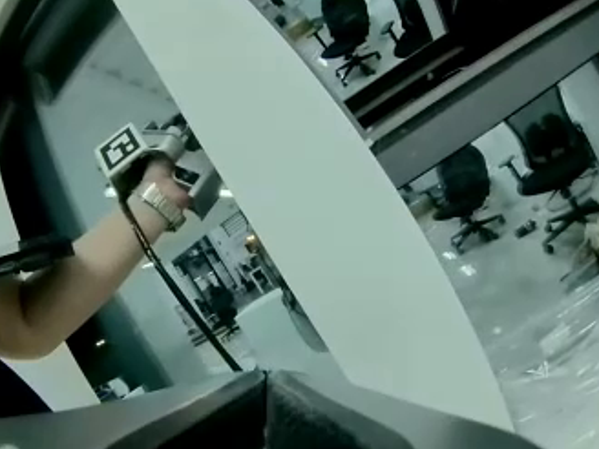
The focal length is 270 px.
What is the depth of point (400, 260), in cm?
15.4
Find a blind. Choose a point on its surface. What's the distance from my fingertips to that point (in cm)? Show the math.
Where the fingertips would meet: pixel (257, 366), depth ≈ 10.7 cm
Blind: pixel (293, 163), depth ≈ 16.8 cm
Ahead = object depth - fingertip depth = 16.8 - 10.7 = 6.1 cm
Right of the fingertips ≈ 1.9 cm
Down from the fingertips ≈ -9.9 cm
Distance = √(ahead² + right² + down²) = √(6.1² + 1.9² + (-9.9)²) = 11.8 cm
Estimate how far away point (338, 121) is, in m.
0.15
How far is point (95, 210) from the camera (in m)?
0.97
